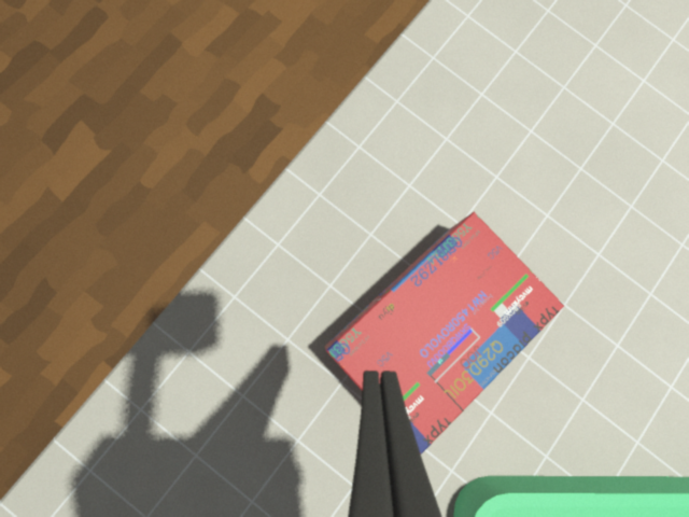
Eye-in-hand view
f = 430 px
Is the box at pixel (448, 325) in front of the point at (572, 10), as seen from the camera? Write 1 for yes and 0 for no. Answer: 1
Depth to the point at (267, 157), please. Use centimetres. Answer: 112.5 centimeters
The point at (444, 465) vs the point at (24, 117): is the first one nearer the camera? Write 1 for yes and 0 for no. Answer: 1
